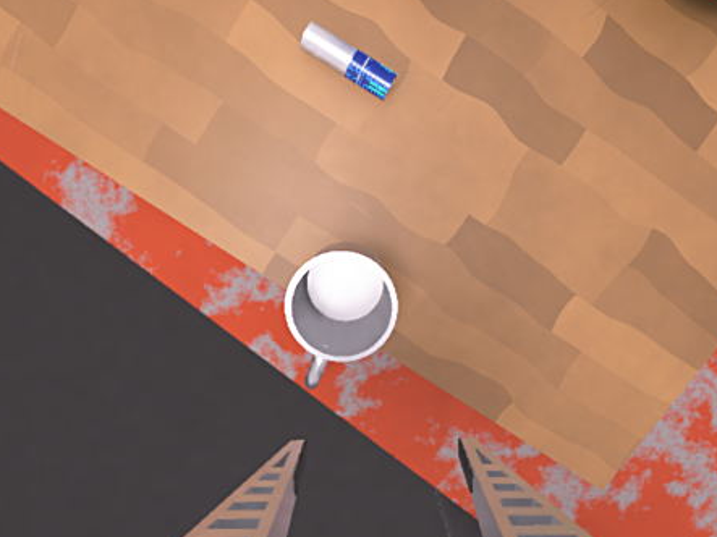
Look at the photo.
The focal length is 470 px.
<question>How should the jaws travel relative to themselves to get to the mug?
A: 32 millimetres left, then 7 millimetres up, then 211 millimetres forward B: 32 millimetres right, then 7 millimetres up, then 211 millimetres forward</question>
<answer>A</answer>
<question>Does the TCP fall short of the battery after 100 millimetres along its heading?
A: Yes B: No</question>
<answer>A</answer>
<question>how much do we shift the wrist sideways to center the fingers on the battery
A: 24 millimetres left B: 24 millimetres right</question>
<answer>A</answer>
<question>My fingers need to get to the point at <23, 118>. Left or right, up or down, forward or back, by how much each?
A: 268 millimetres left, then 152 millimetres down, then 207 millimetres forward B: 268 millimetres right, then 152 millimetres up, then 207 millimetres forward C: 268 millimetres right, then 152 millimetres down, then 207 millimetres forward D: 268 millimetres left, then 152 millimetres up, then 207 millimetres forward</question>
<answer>D</answer>
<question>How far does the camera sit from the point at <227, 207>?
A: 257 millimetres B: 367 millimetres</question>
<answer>B</answer>
